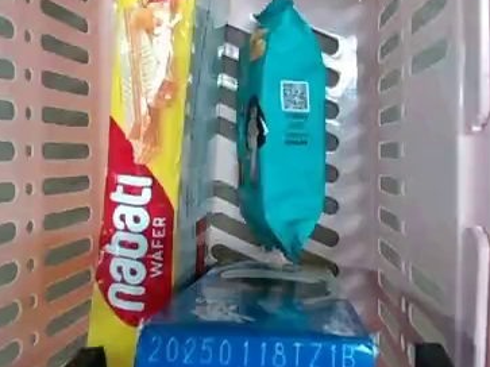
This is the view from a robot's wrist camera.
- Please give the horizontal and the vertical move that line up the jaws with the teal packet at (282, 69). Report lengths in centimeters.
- Right: 0.2cm, then up: 8.9cm.
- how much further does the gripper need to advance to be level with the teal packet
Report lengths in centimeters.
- 10.2cm.
